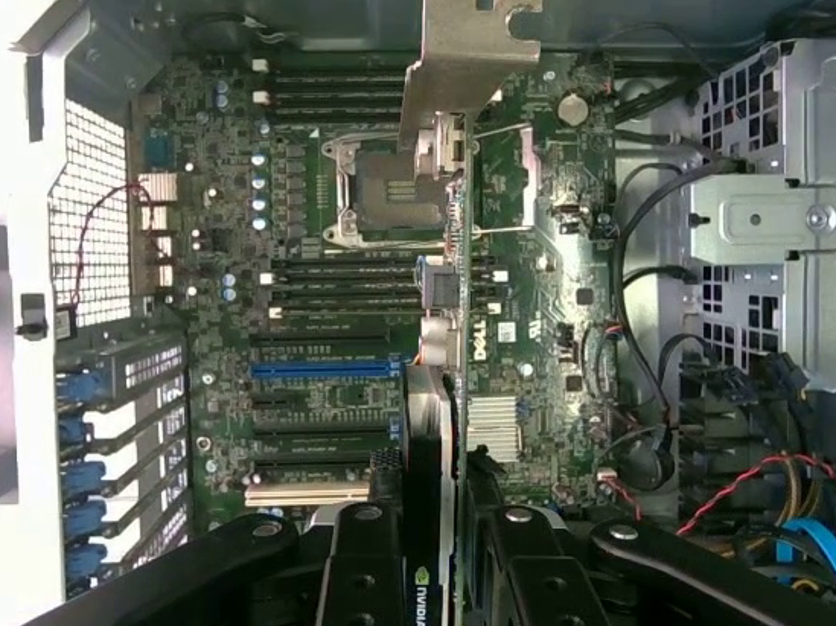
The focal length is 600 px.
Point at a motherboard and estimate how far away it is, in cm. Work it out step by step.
Pixel: (306, 239)
Endpoints: (157, 295), (606, 277)
Span in the image = √((606 - 157)² + (295 - 277)²) = 449 px
Physical span ≈ 29.3 cm
Depth = focal length × physical span / span in the image = 600 × 29.3 / 449 = 39.2 cm
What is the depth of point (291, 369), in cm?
39.3
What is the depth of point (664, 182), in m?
0.408
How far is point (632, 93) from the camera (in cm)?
41.0
